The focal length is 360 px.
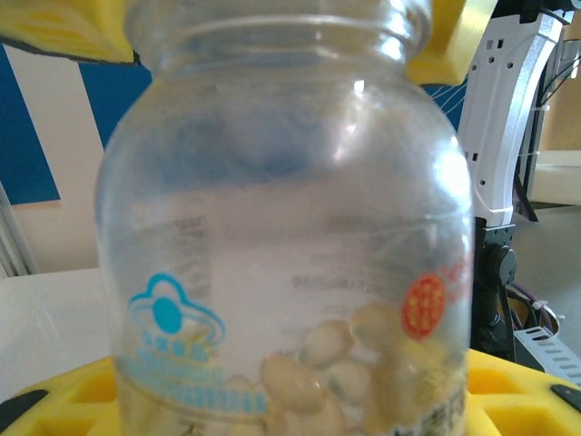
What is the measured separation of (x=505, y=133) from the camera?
33.5 centimetres

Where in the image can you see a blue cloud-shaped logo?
(168, 313)

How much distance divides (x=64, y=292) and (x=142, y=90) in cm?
38.0

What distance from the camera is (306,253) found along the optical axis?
51mm

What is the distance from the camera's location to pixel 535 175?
693mm

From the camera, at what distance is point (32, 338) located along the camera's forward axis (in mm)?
506

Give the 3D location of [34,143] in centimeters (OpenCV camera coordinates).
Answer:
(-47.5, -13.6, 65.6)

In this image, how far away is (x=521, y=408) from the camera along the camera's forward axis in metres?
0.06

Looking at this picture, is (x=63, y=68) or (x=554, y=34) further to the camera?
(x=63, y=68)

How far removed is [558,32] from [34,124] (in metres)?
0.78

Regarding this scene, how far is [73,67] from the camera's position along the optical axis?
61.4 centimetres

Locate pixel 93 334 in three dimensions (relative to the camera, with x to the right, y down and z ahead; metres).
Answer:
(-0.278, 0.165, 0.500)

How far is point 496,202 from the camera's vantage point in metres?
0.35

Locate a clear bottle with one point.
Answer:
(286, 227)

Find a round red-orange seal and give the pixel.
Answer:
(424, 304)

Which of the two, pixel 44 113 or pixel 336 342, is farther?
pixel 44 113

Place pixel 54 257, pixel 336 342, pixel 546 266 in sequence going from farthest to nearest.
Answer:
pixel 54 257 > pixel 546 266 > pixel 336 342

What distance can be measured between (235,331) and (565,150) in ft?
2.99

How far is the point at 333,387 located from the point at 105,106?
2.348ft

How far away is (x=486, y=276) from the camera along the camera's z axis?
37.0 cm
